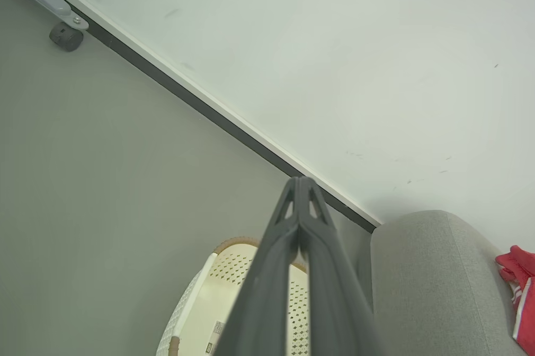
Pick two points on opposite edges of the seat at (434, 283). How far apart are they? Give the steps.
Actual size ≈ 28.6 cm
Endpoints: (372, 283), (505, 283)
Size in pixels = 505 - 372 = 133 px
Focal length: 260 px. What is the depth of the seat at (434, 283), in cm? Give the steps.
Distance from the camera = focal length * actual size / size in pixels = 260 * 28.6 / 133 = 55.9 cm
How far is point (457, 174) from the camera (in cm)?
72.5
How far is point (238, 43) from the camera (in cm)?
58.6
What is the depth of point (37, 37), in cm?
51.9
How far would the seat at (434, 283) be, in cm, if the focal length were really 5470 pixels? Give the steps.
Distance from the camera = focal length * actual size / size in pixels = 5470 * 28.6 / 133 = 1176.3 cm
